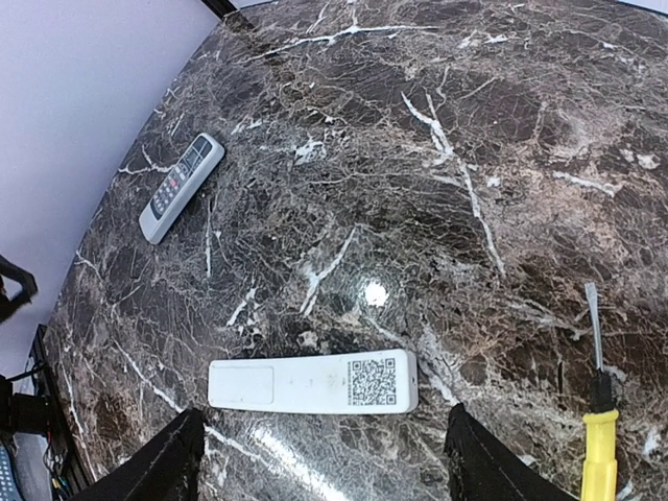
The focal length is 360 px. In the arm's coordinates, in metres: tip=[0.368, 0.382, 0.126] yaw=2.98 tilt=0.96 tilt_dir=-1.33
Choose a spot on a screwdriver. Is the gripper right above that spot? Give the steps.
Screwdriver: at (599, 469)
Going straight down, the gripper lands at: (422, 411)
Error right in the image ~ 0.097 m
Error up in the image ~ -0.041 m
Image right, in the arm's axes = (cos(yaw), sin(yaw)) = (cos(2.98), sin(2.98)) = (-0.987, 0.161)
Image up, in the arm's axes = (-sin(yaw), cos(yaw)) = (-0.161, -0.987)
Move = error right * image right + error up * image up = 0.097 * (-0.987, 0.161) + (-0.041) * (-0.161, -0.987) = (-0.089, 0.056) m
Target = tip + move = (0.368, 0.382) + (-0.089, 0.056) = (0.279, 0.438) m
Length of the move = sqrt((-0.089)**2 + 0.056**2) = 0.105 m
Lined up (within 0.02 m)? 0.105 >= 0.02, so no
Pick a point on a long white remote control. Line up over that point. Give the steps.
Long white remote control: at (203, 156)
Going straight down, the gripper lands at: (422, 411)
Error right in the image ~ -0.199 m
Error up in the image ~ 0.244 m
Image right, in the arm's axes = (cos(yaw), sin(yaw)) = (cos(2.98), sin(2.98)) = (-0.987, 0.161)
Image up, in the arm's axes = (-sin(yaw), cos(yaw)) = (-0.161, -0.987)
Move = error right * image right + error up * image up = -0.199 * (-0.987, 0.161) + 0.244 * (-0.161, -0.987) = (0.157, -0.273) m
Target = tip + move = (0.368, 0.382) + (0.157, -0.273) = (0.525, 0.109) m
Length of the move = sqrt(0.157**2 + (-0.273)**2) = 0.315 m
Already lined up (within 0.02 m)? 0.315 >= 0.02, so no
